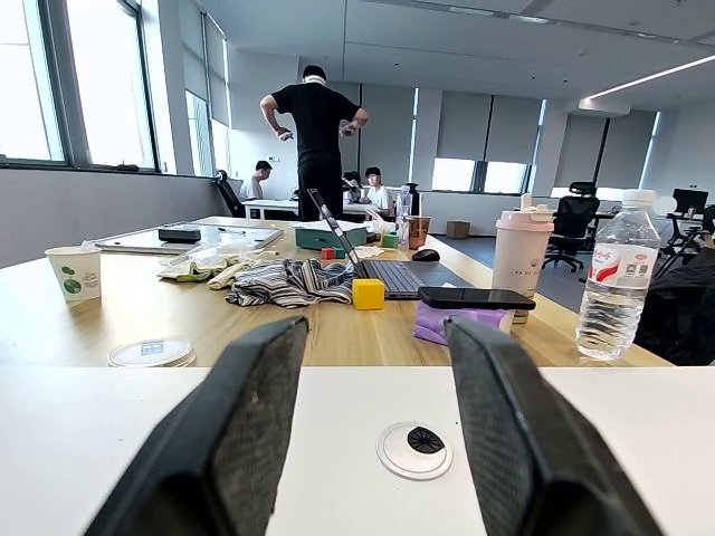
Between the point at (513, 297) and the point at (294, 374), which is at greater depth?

point at (513, 297)

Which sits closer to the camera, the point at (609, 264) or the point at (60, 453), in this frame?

point at (60, 453)

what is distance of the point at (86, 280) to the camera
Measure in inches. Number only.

20.8

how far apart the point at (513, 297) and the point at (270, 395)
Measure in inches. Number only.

18.1

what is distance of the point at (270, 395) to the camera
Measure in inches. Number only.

2.9

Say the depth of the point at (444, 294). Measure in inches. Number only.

18.7

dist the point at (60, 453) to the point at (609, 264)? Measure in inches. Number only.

22.7

